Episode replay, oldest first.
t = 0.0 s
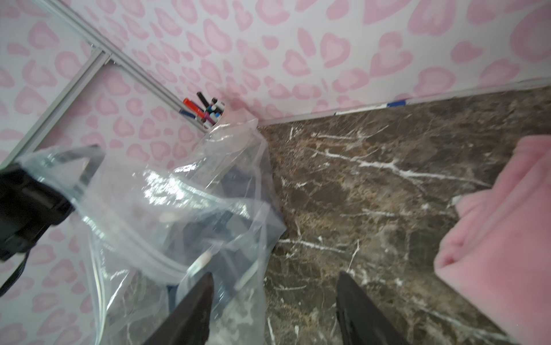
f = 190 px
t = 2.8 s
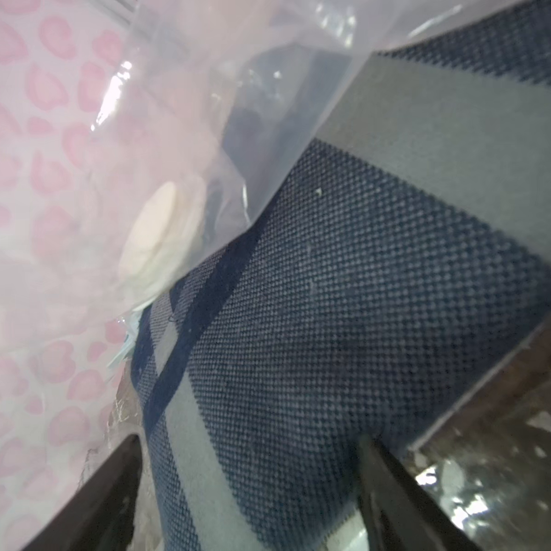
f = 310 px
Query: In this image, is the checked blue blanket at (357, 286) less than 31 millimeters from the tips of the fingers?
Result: No
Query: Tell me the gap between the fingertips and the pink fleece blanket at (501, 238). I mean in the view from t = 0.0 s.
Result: Roughly 237 millimeters
